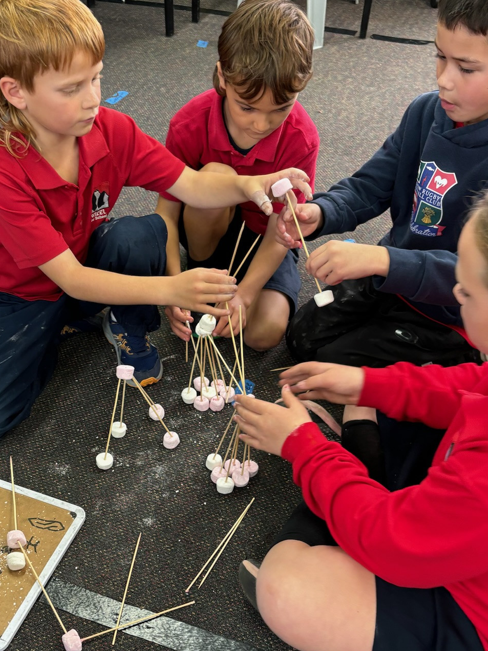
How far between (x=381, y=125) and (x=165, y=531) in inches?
76.4

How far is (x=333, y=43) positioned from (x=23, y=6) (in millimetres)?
2284

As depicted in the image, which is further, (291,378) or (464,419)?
(291,378)

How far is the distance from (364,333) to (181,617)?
2.70 feet

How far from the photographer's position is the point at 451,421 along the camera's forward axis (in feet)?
4.51

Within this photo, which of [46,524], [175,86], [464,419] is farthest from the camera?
[175,86]

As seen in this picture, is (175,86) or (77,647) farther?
(175,86)

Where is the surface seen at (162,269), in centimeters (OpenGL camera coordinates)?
(-20, 14, -176)

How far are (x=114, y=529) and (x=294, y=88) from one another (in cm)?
105

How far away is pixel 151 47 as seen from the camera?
10.8 ft

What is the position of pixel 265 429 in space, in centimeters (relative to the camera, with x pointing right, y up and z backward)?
(4, -19, -128)

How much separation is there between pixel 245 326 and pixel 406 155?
0.57 m

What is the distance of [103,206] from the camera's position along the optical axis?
1.74 metres

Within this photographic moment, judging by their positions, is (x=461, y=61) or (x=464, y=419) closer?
(x=464, y=419)

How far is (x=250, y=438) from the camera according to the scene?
1.31 metres

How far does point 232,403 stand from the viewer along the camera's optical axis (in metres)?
1.75

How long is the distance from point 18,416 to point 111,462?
10.2 inches

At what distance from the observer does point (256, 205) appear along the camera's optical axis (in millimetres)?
1928

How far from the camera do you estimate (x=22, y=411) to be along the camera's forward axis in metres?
1.64

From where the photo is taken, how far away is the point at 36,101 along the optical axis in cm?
143

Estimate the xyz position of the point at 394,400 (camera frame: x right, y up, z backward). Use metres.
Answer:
(0.29, -0.15, -1.39)

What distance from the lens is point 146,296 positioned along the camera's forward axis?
1.52 m

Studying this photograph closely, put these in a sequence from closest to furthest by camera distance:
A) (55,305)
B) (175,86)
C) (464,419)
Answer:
(464,419), (55,305), (175,86)
